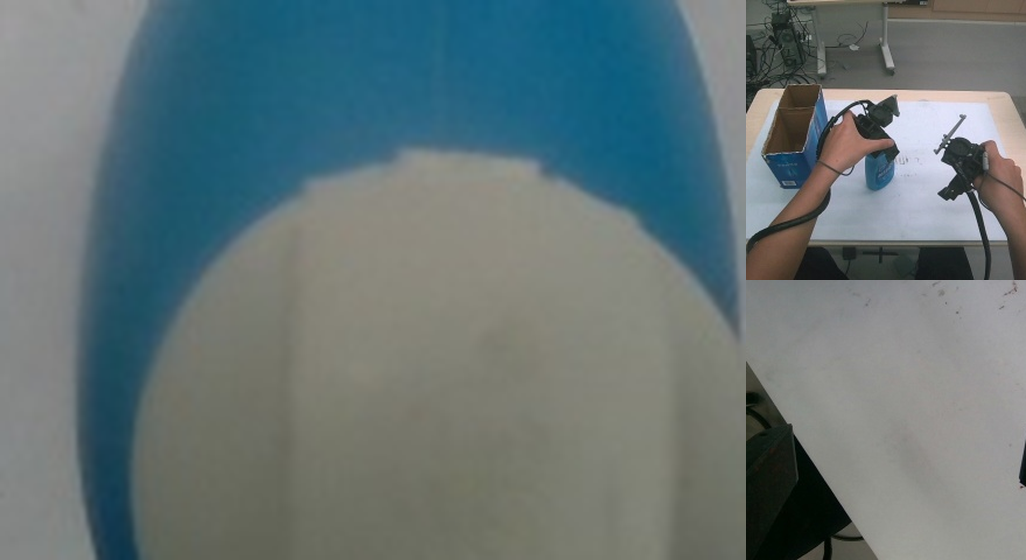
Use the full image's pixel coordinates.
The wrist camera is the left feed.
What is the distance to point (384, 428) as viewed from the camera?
4.7cm

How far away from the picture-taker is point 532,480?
4.7 cm

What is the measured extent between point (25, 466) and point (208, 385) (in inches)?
8.13

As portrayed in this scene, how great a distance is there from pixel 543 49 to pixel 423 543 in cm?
3.9

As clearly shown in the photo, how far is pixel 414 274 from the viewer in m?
0.050

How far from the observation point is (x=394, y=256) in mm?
51

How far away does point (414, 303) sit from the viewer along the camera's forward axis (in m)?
0.049

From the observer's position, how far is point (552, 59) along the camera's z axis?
0.073 m

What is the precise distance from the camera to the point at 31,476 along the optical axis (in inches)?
9.45

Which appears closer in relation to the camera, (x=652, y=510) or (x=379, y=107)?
(x=652, y=510)

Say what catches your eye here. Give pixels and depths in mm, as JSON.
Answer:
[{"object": "white cap", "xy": [456, 447], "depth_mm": 47}, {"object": "bottle", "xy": [408, 16], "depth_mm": 72}]

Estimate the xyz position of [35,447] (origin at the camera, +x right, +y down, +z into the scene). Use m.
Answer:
(-0.079, 0.039, 0.240)

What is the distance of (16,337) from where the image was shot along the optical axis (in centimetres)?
23.7

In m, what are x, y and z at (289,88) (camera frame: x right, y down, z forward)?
(-0.006, -0.013, 0.070)

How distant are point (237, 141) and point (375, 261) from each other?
0.022m
